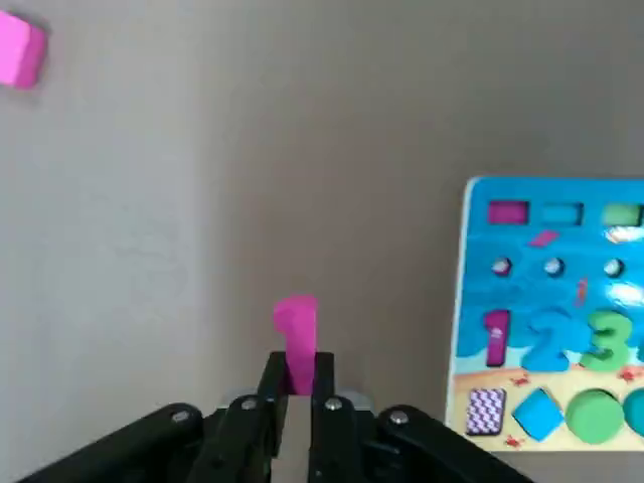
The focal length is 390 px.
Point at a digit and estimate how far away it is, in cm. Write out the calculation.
Position in the image: (614, 327)
Edge pixels: (602, 370), (615, 312)
Size in pixels = sqrt((615 - 602)^2 + (370 - 312)^2) = 59 px
Actual size ≈ 3.8 cm
Depth = focal length * actual size / size in pixels = 390 * 3.8 / 59 = 25.1 cm
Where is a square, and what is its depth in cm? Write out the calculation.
Position in the image: (486, 408)
Edge pixels: (468, 411), (503, 413)
Size in pixels = sqrt((503 - 468)^2 + (413 - 411)^2) = 35 px
Actual size ≈ 2.3 cm
Depth = focal length * actual size / size in pixels = 390 * 2.3 / 35 = 25.6 cm
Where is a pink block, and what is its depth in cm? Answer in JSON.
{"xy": [23, 40], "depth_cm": 19.8}
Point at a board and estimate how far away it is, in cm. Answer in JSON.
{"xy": [546, 366], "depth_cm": 24.4}
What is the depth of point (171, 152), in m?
0.221
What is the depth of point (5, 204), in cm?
22.2
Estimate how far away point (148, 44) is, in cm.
21.1
